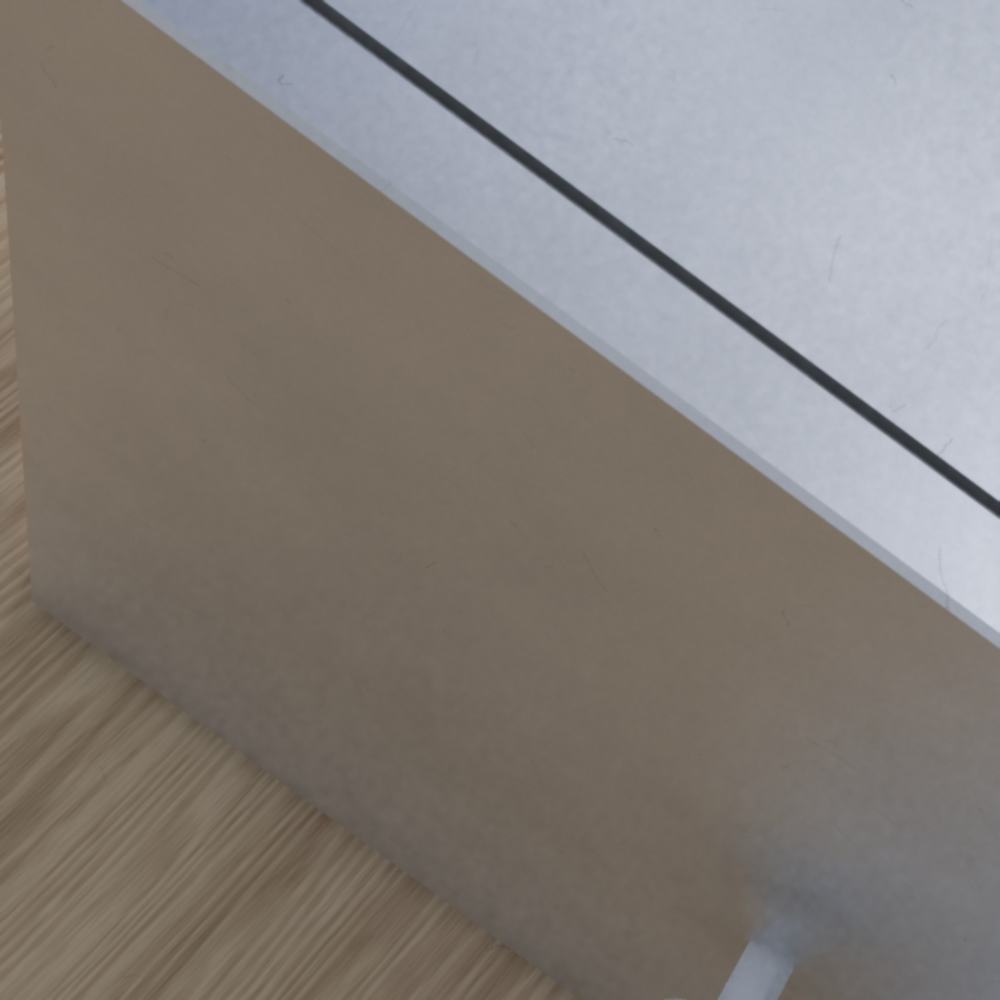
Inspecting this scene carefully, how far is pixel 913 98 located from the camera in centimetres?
19.4

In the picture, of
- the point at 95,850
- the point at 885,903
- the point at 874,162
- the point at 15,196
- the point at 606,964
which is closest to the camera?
the point at 874,162

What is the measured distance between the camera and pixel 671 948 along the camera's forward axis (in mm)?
348

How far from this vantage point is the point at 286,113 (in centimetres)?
17.1

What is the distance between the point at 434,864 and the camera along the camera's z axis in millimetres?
416

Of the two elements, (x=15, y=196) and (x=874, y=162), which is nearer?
(x=874, y=162)

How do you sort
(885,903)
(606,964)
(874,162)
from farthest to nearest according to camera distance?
(606,964) > (885,903) > (874,162)

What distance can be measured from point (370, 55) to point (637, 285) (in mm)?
40

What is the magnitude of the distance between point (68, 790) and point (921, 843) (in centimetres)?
27.3

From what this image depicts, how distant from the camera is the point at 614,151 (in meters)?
0.18

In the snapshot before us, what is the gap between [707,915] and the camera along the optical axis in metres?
0.31

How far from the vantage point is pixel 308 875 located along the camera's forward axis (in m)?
0.44

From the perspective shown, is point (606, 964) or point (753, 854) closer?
point (753, 854)

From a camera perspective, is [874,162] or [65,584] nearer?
[874,162]

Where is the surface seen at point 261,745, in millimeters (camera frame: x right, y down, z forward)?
(-64, 66, 421)

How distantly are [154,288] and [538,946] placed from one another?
25.5cm

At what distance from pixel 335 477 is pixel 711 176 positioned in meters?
0.09

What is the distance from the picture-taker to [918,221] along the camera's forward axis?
0.619 ft

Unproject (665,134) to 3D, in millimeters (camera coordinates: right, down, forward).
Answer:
(19, -43, 183)

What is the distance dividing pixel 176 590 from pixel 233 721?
0.08 meters

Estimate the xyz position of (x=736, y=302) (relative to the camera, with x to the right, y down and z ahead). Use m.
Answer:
(0.027, -0.022, 0.178)

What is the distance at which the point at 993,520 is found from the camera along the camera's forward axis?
0.18 metres

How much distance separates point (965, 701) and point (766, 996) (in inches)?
5.37
